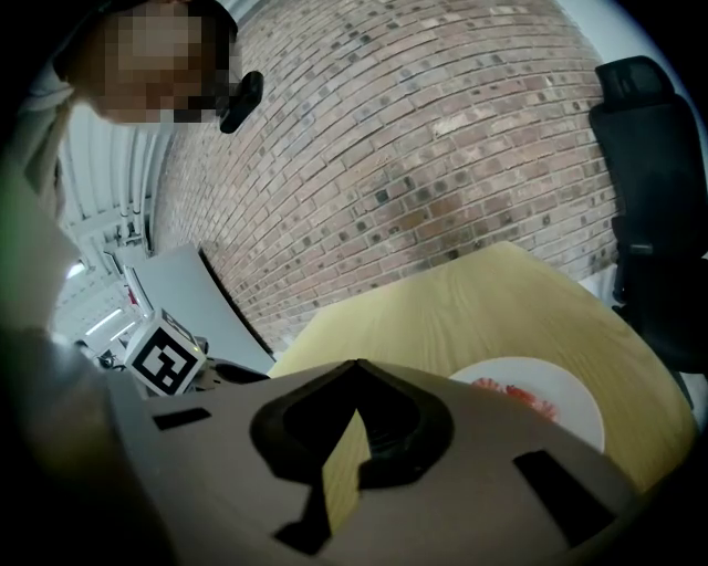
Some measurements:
**Which has the larger depth value, the surface at 329,205 or the surface at 428,384?
a) the surface at 428,384 b) the surface at 329,205**
b

**Pick the farther one: the surface at 216,275 or the surface at 322,248.
a) the surface at 216,275 b) the surface at 322,248**
a

**Where along the depth axis is the surface at 274,344, counting from the camera?
a) 205.6 in b) 50.0 in c) 80.1 in d) 128.3 in**
b

**Which is the more faraway one, the surface at 399,303 or the surface at 321,318?
a) the surface at 399,303 b) the surface at 321,318**
b

